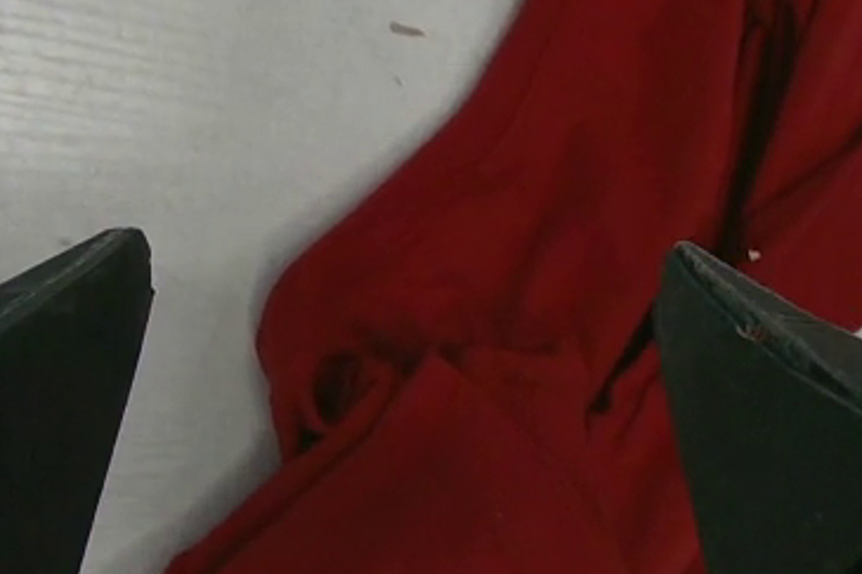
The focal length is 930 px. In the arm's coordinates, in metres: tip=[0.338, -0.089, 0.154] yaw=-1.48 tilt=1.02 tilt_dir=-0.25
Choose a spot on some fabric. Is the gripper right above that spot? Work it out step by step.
Fabric: pixel (742, 72)
Spot straight below the gripper: (188, 227)
Gap right in the image: about 0.205 m
Gap up in the image: about 0.059 m
Image right, in the arm's axes = (cos(yaw), sin(yaw)) = (cos(-1.48), sin(-1.48)) = (0.091, -0.996)
Image up, in the arm's axes = (-sin(yaw), cos(yaw)) = (0.996, 0.091)
Move = gap right * image right + gap up * image up = 0.205 * (0.091, -0.996) + 0.059 * (0.996, 0.091) = (0.077, -0.199) m
New position = tip + move = (0.338, -0.089) + (0.077, -0.199) = (0.415, -0.288) m
Distance to move = sqrt(0.077^2 + (-0.199)^2) = 0.213 m
Lined up (within 0.02 m)? 0.213 >= 0.02, so no
